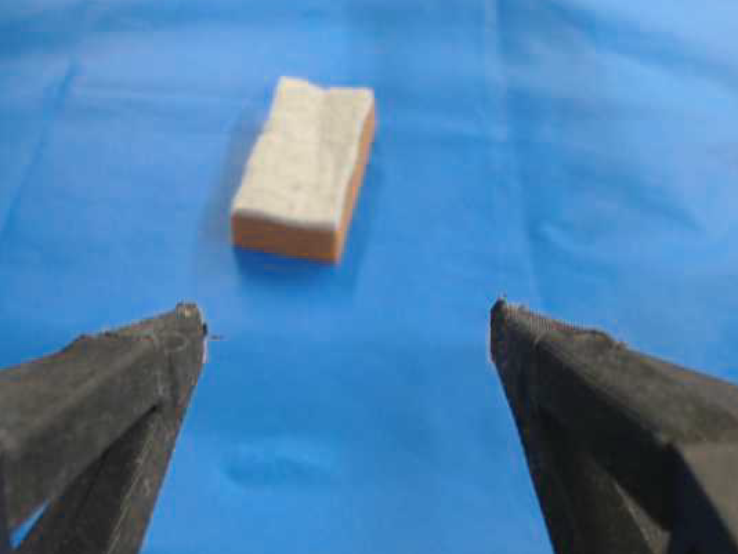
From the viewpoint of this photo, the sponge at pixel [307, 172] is 45.3 centimetres away.
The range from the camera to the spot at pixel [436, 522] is 36.4 centimetres.
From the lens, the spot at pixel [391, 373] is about 41.0 centimetres away.
